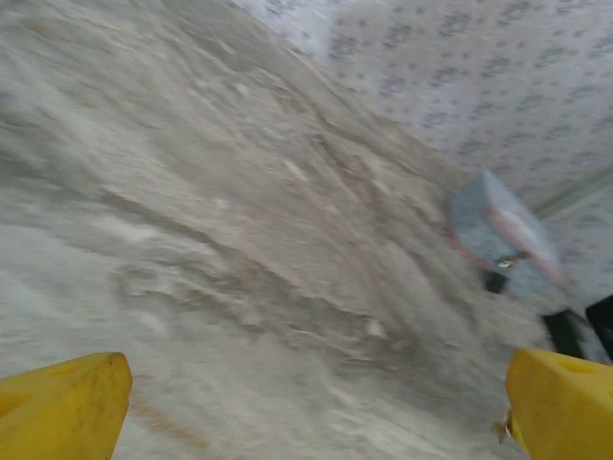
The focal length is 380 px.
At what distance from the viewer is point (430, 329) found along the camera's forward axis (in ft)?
1.325

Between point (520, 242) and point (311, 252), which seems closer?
point (311, 252)

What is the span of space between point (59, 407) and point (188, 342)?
0.165 m

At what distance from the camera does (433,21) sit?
557 mm

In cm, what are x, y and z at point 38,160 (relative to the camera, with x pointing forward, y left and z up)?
(22.8, 16.3, 4.3)

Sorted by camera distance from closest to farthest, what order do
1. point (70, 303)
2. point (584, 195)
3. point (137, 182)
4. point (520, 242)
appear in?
point (70, 303), point (137, 182), point (520, 242), point (584, 195)

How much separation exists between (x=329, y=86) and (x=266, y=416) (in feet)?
1.557

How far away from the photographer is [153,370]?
20.8 centimetres

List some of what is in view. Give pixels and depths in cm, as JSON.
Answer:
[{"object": "padlock", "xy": [496, 281], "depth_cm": 53.8}]

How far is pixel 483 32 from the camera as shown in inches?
22.48

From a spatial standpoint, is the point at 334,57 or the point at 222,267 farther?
the point at 334,57

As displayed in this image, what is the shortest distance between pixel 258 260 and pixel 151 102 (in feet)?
0.530

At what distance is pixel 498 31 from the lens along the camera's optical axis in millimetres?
572

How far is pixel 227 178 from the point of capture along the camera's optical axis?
32.5cm

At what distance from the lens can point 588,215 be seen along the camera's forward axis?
82.5 centimetres

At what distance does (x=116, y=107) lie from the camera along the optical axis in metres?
0.288

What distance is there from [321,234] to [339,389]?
0.144m

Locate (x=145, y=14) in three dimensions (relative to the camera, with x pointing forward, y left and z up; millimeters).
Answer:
(371, 159, 214)
